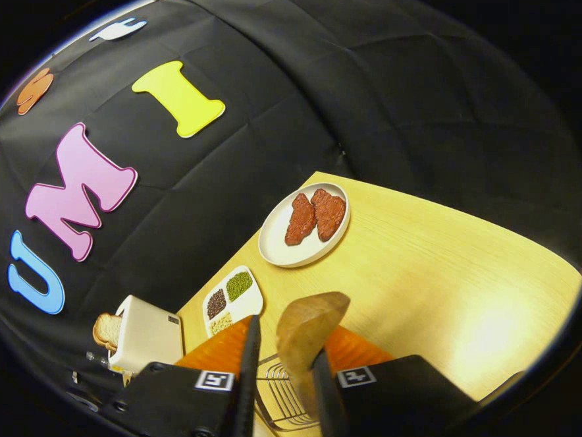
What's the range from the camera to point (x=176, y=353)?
31.0 cm
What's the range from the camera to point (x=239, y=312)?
33.6 cm
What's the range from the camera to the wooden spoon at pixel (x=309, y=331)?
7.8 cm
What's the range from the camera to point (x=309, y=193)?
44.4 cm
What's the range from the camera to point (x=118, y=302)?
44.1 cm
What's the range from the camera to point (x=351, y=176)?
81.0 cm
